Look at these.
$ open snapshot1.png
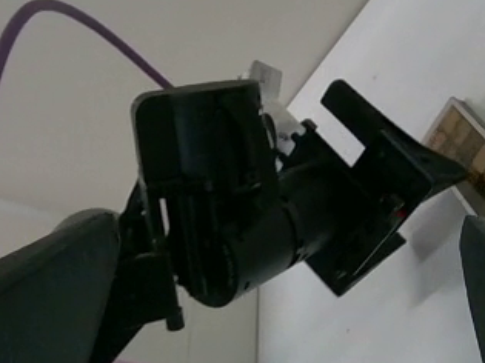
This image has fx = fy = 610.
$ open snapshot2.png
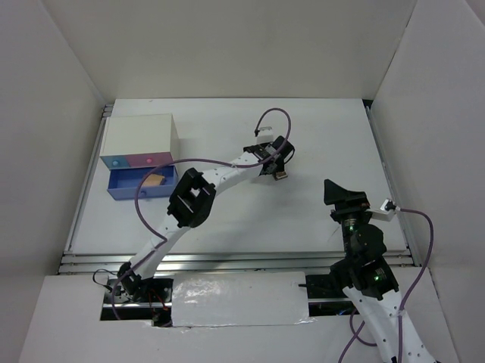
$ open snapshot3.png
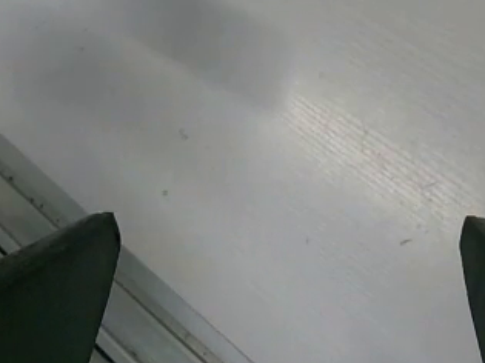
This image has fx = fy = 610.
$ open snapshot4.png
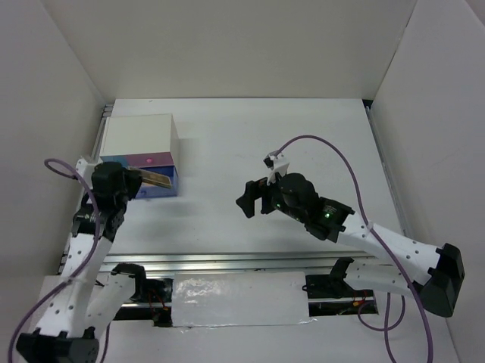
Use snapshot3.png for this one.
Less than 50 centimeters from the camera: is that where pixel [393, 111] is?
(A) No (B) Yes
B

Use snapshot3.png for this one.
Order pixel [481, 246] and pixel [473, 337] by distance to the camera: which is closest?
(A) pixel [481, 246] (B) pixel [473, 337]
A

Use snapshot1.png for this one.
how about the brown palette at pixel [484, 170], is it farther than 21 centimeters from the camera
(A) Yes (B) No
A

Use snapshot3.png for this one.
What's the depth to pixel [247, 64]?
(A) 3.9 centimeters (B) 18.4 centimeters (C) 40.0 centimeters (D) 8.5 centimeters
C

